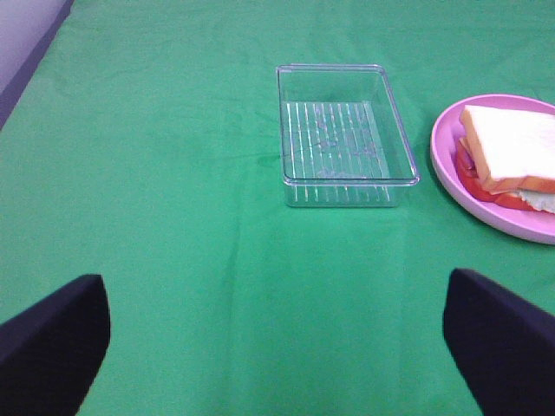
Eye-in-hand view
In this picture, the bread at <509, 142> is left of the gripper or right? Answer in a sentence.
Horizontally, the bread at <509, 142> is offset from the gripper to the right.
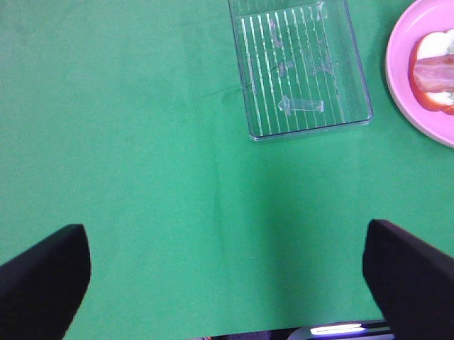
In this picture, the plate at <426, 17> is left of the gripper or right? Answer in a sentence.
Horizontally, the plate at <426, 17> is offset from the gripper to the right.
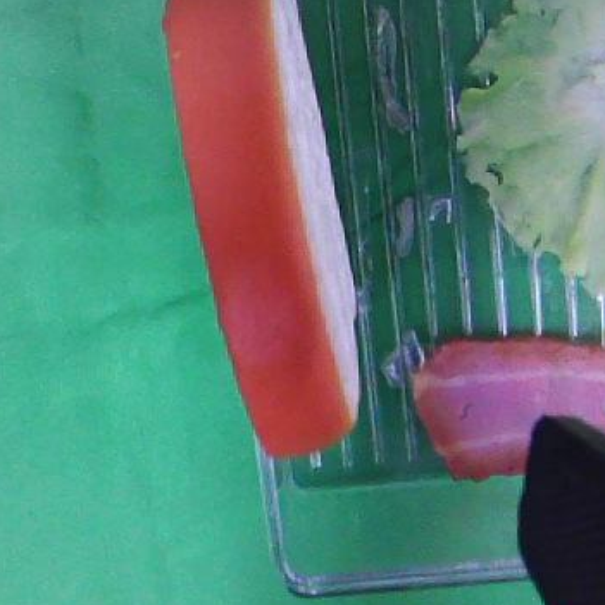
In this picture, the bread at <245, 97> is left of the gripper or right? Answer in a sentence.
Horizontally, the bread at <245, 97> is offset from the gripper to the right.
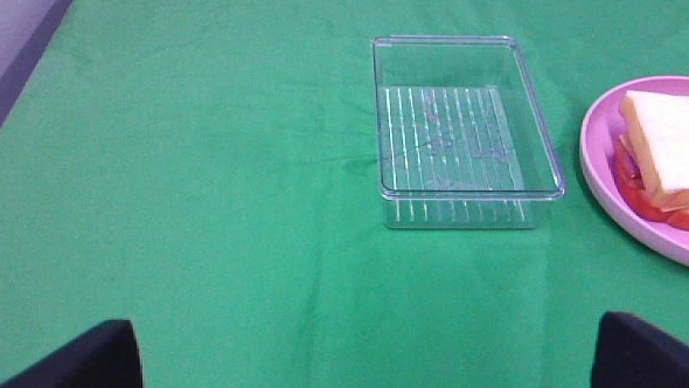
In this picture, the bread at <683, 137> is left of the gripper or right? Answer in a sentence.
Horizontally, the bread at <683, 137> is offset from the gripper to the right.
